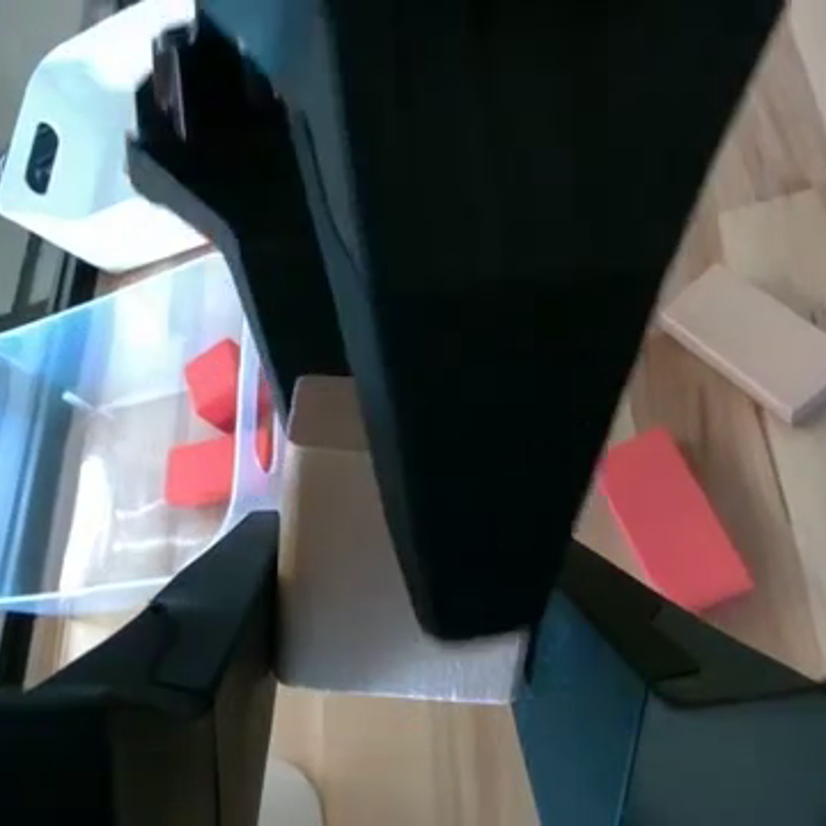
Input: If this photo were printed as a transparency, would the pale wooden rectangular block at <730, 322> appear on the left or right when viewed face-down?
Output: Left
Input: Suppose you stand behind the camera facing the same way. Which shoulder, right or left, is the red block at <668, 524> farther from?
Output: Left
